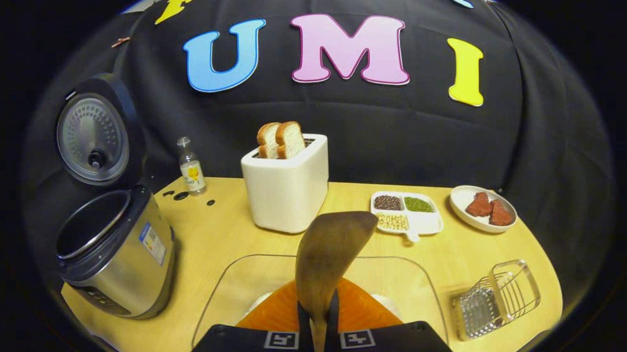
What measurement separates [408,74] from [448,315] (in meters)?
0.703

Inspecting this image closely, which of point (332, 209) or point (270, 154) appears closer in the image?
point (270, 154)

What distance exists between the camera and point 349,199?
0.498 meters

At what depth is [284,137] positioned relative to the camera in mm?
350

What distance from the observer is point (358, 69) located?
0.530 m

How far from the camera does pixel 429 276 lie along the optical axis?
0.800 ft

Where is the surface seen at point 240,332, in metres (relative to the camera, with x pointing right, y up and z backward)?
(-0.032, -0.074, -0.055)

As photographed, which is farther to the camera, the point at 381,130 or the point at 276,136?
the point at 381,130

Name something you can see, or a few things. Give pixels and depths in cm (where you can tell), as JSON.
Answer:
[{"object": "clear rice container", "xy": [240, 279]}, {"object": "desk", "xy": [215, 229], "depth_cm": 39.5}, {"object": "wooden spoon", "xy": [328, 253], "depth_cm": 8.8}]

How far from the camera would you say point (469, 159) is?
610 millimetres

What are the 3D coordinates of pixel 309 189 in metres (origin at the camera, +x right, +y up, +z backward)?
(-0.007, -0.028, -0.366)

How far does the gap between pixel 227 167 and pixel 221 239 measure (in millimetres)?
408

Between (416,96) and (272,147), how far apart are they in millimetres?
511

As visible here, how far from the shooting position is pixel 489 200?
40.2 centimetres

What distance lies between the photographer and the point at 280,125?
36.9cm

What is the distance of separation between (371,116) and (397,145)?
14.4 centimetres

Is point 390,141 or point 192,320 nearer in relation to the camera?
point 192,320

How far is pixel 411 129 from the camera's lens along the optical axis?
59.5cm
